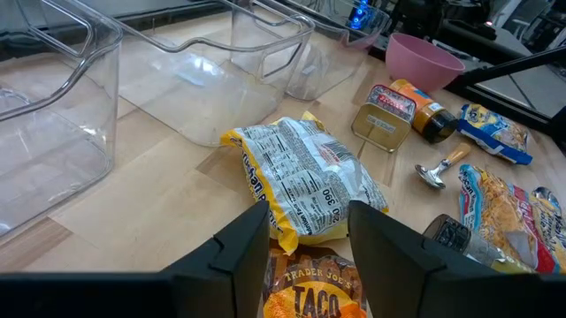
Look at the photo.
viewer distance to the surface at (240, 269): 0.06m.
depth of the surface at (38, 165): 0.21m.
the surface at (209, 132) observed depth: 0.29m.
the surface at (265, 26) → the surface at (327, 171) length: 0.23m.
